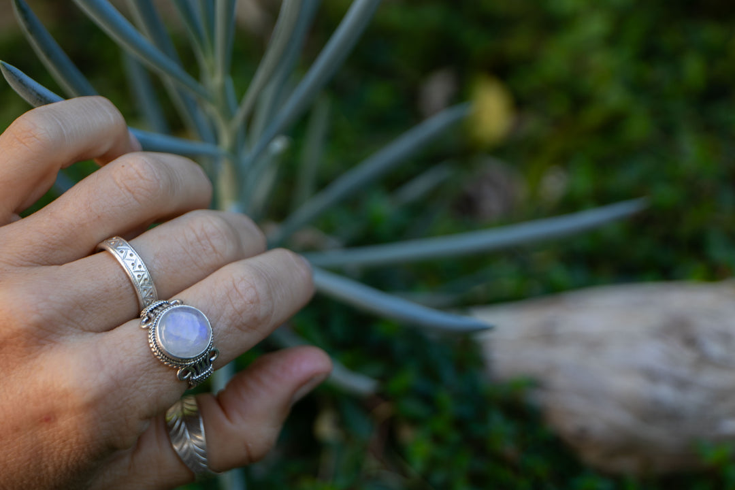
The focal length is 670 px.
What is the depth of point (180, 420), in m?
0.145
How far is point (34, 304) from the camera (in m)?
0.121
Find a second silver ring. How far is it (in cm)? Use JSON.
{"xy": [132, 269], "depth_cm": 12.9}
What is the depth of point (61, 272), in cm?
12.6
